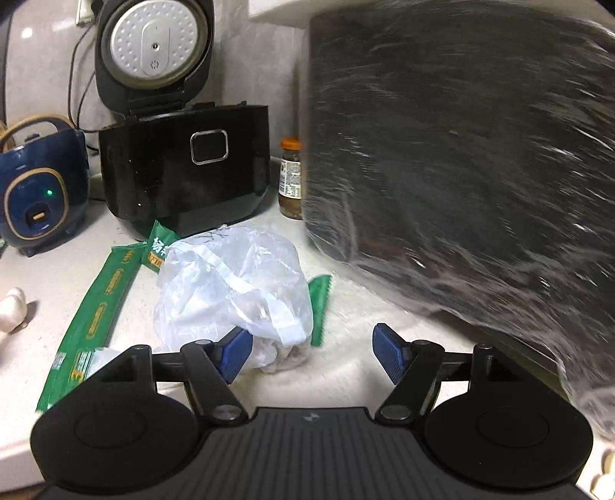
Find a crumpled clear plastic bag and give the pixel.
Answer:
(235, 285)

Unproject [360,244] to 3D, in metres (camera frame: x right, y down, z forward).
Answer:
(0.044, -0.014, 0.261)

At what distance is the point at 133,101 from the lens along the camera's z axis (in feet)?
1.387

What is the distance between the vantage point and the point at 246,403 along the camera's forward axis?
16.8cm

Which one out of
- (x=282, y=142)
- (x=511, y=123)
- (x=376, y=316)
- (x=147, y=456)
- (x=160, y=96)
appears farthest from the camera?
(x=160, y=96)

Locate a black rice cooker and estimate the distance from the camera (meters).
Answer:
(185, 169), 0.304 meters

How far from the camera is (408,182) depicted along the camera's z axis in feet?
0.644

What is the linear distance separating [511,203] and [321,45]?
20.3 centimetres

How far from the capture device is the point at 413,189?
0.639 ft

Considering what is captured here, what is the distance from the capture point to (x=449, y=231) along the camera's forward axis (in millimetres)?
183

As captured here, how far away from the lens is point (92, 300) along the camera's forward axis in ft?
0.760

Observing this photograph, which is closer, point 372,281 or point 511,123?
point 511,123

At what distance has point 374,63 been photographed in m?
0.173

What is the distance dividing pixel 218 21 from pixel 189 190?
1.713 feet

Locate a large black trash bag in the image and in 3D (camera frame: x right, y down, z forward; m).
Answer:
(461, 173), at (0.095, -0.055, 0.159)

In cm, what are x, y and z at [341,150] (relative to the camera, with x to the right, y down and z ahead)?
(2.5, -9.5, 23.6)

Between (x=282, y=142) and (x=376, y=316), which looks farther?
(x=282, y=142)

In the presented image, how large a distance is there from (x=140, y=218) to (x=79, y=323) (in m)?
0.157

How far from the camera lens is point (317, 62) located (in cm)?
21.8

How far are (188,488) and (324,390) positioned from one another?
15.7 cm

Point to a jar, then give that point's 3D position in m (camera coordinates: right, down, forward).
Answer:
(290, 181), at (-0.030, -0.110, 0.392)
